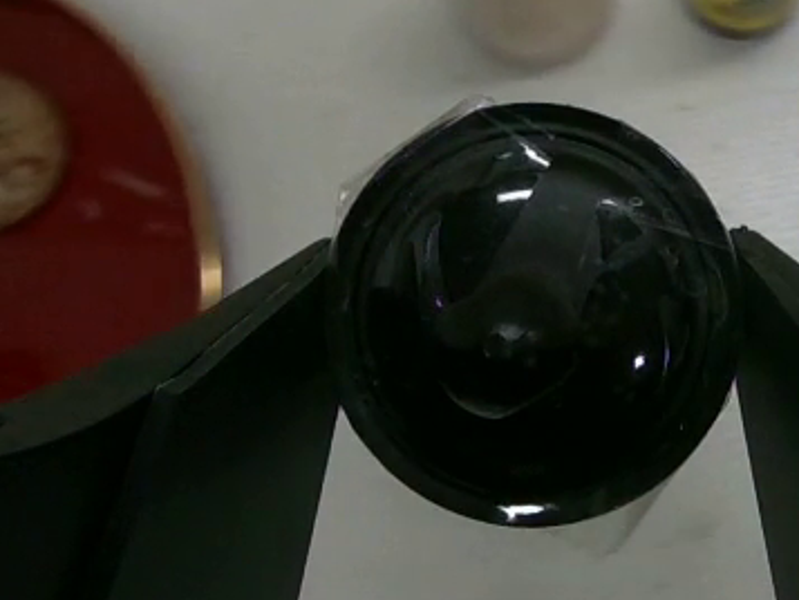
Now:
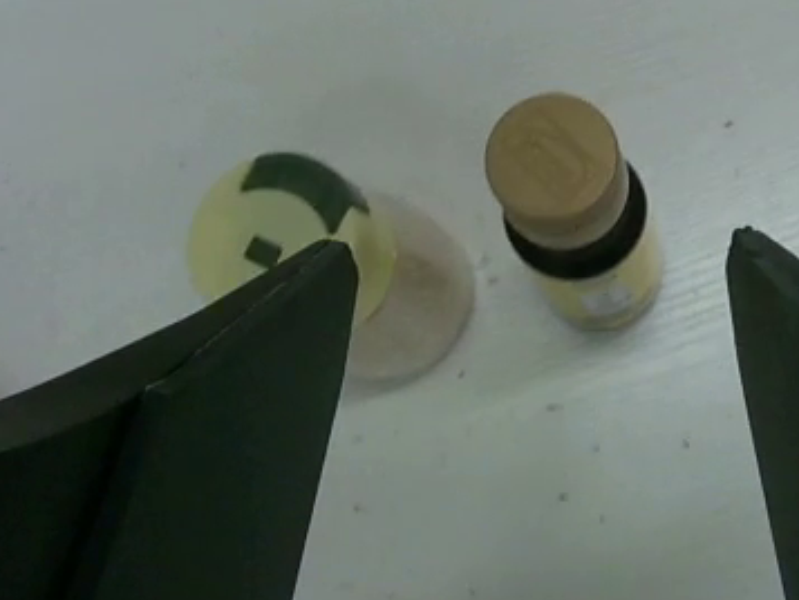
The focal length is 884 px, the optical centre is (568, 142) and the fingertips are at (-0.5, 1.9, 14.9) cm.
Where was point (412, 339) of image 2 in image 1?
[559, 17]
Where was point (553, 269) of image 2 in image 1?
out of view
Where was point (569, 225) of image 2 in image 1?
out of view
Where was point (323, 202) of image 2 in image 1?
out of view
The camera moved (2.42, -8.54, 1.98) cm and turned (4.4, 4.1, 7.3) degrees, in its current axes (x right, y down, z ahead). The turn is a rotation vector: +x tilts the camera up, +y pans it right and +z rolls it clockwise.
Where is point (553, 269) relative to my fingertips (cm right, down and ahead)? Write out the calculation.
Same point in image 1: out of view, so can't triangulate
Estimated depth ≈ 22.0 cm
Right of the camera = (x - centre x) * depth / focal length = (553 - 568) * 22.0 / 884 = -0.4 cm
Down from the camera = (y - centre y) * depth / focal length = (269 - 142) * 22.0 / 884 = 3.2 cm
Offset = (right, down, depth) - fingertips = (-0.4, 3.2, 22.0) - (-0.5, 1.9, 14.9) = (0.1, 1.3, 7.1) cm
Would closing now pinch that exact spot? no
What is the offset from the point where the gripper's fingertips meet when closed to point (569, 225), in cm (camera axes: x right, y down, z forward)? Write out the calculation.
Same point in image 1: out of view, so can't triangulate
Estimated depth ≈ 18.1 cm
Right of the camera = (x - centre x) * depth / focal length = (569 - 568) * 18.1 / 884 = 0.0 cm
Down from the camera = (y - centre y) * depth / focal length = (225 - 142) * 18.1 / 884 = 1.7 cm
Offset = (right, down, depth) - fingertips = (0.0, 1.7, 18.1) - (-0.5, 1.9, 14.9) = (0.5, -0.2, 3.2) cm
Would closing now pinch that exact spot? no
